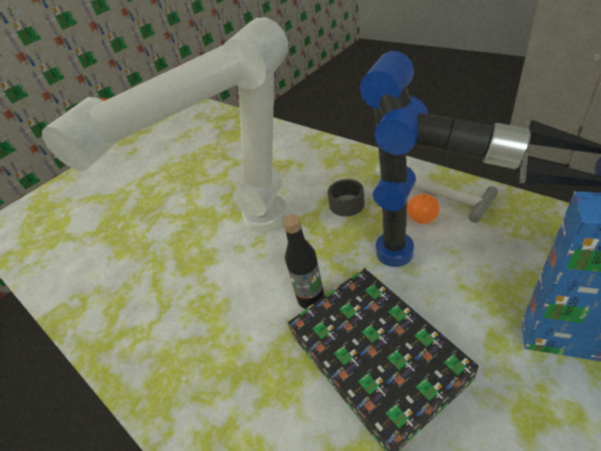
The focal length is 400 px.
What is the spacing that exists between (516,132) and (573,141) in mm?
91

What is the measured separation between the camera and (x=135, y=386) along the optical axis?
77.0 cm

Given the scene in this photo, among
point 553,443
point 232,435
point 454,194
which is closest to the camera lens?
point 553,443

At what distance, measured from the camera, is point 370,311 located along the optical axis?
0.738m

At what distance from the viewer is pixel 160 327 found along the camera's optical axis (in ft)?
2.820

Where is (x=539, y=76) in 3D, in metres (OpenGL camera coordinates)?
(1.279, 0.797, -2.133)

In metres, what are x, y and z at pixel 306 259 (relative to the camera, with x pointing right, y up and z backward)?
(0.011, -0.063, -0.730)

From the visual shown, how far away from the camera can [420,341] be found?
2.233 ft

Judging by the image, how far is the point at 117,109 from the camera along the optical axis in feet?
2.211

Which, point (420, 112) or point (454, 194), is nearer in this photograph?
point (420, 112)

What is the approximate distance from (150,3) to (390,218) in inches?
92.89

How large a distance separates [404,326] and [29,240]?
42.38 inches

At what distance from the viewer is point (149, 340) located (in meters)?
0.840

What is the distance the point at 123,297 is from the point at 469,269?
780mm

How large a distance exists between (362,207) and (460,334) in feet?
1.287

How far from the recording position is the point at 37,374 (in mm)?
1920

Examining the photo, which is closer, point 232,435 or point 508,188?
point 232,435

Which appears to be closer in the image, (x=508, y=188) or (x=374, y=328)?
(x=374, y=328)

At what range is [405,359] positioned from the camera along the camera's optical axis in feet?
2.174

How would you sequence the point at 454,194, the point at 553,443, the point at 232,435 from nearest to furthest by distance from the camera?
the point at 553,443 < the point at 232,435 < the point at 454,194

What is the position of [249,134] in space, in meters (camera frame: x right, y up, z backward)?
(-0.105, 0.187, -0.822)

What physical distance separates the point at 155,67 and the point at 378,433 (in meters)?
2.609

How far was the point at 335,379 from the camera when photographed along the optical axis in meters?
0.659
